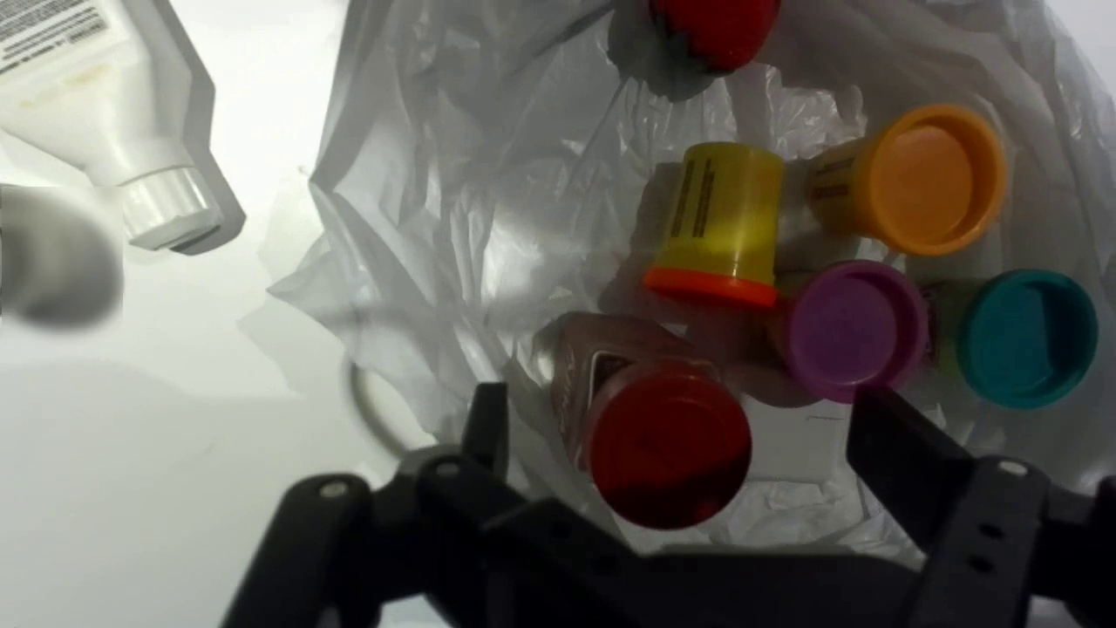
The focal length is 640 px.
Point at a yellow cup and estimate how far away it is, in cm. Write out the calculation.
Location: (715, 264)
Edges: (710, 302), (718, 143)
Apparent size = √((718 - 710)² + (302 - 143)²) = 159 px
True size ≈ 5.9 cm
Depth = focal length · true size / apparent size = 640 · 5.9 / 159 = 23.7 cm
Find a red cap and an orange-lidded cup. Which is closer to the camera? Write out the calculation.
Red cap: at (668, 446), depth ≈ 17.0 cm
Orange-lidded cup: at (908, 186), depth ≈ 22.4 cm
Compare the depths: 17.0 < 22.4
Closer to the camera: red cap
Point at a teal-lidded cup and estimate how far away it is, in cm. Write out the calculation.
Location: (1013, 324)
Edges: (1004, 274), (1024, 409)
Apparent size = √((1024 - 1004)² + (409 - 274)²) = 136 px
True size ≈ 5.1 cm
Depth = focal length · true size / apparent size = 640 · 5.1 / 136 = 24.0 cm
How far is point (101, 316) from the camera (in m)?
0.25
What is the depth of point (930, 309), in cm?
26.2
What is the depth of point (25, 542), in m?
0.26
